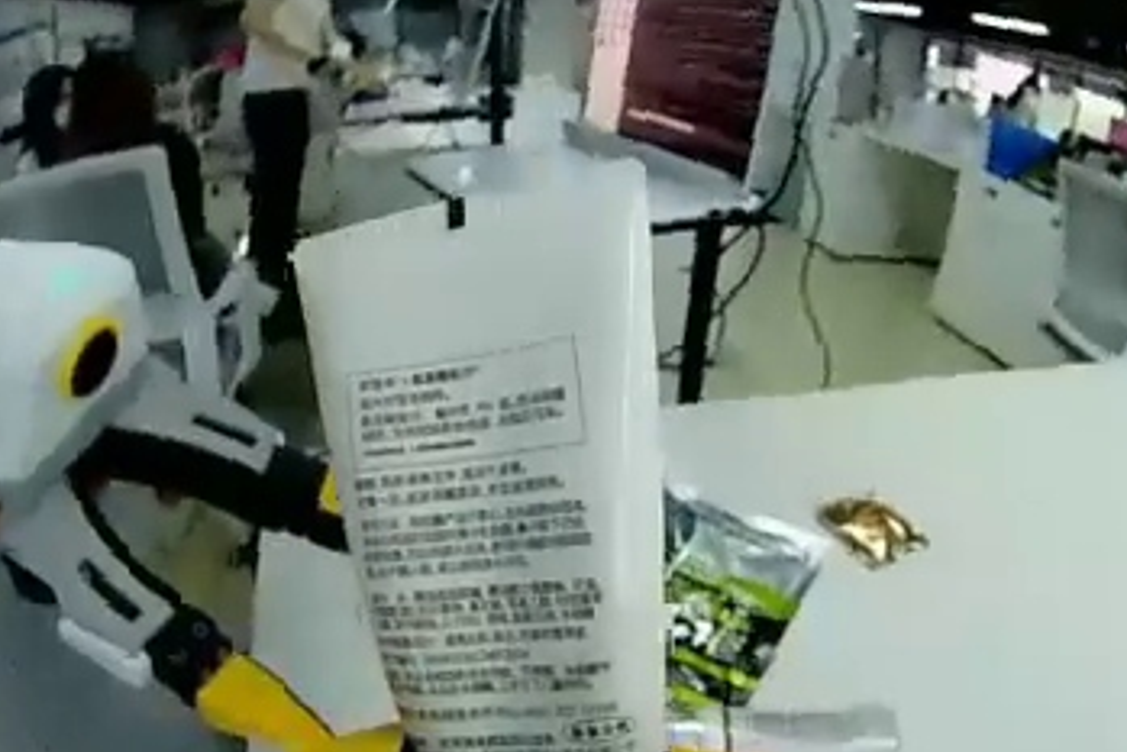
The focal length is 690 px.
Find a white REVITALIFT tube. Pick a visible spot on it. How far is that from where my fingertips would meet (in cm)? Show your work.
Where the fingertips would meet: pixel (590, 710), depth ≈ 12.8 cm
White REVITALIFT tube: pixel (479, 346), depth ≈ 9.1 cm
Forward = object depth − fingertip depth = 9.1 − 12.8 = -3.7 cm
Right of the fingertips ≈ -1.8 cm
Down from the fingertips ≈ -6.7 cm
Straight-line distance = √(forward² + right² + down²) = √((-3.7)² + (-1.8)² + (-6.7)²) = 7.9 cm
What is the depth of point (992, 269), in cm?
216.0
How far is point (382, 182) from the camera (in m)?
1.525
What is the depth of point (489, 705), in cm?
9.7
